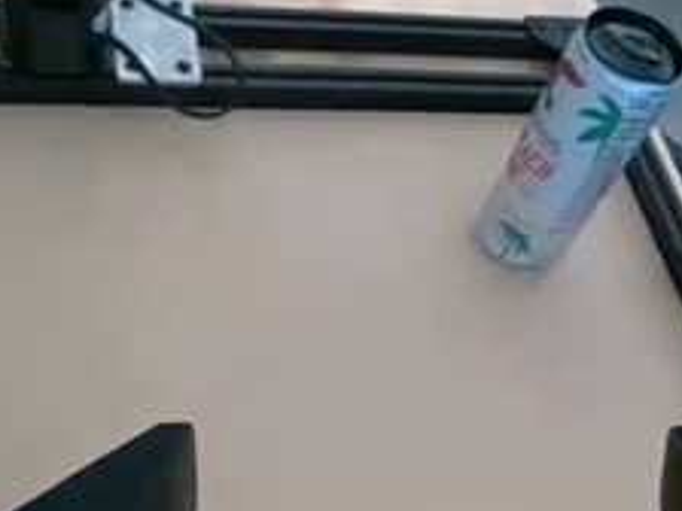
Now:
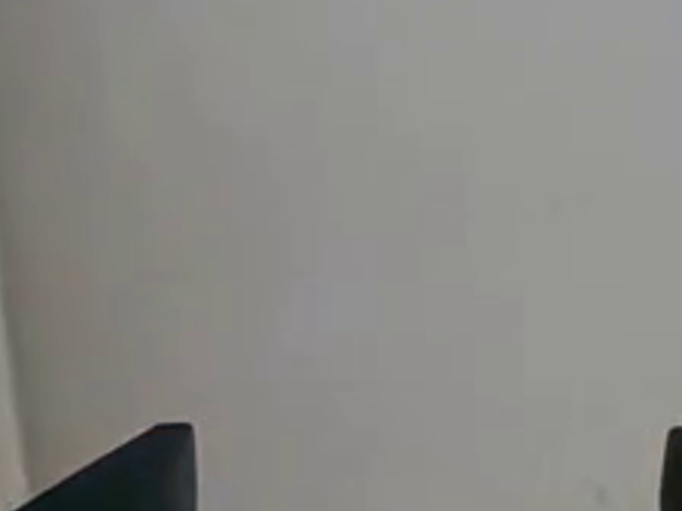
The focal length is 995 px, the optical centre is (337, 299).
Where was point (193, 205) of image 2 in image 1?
out of view
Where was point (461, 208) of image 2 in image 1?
out of view
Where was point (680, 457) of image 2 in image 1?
on the gripper
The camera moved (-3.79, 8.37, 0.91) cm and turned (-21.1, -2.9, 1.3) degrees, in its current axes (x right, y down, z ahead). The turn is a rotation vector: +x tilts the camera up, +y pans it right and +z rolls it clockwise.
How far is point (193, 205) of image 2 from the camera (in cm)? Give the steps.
In image 1: out of view, so can't triangulate
Depth by eye ≈ 41.2 cm
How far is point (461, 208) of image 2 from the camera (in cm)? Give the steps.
In image 1: out of view, so can't triangulate
Depth by eye ≈ 43.5 cm
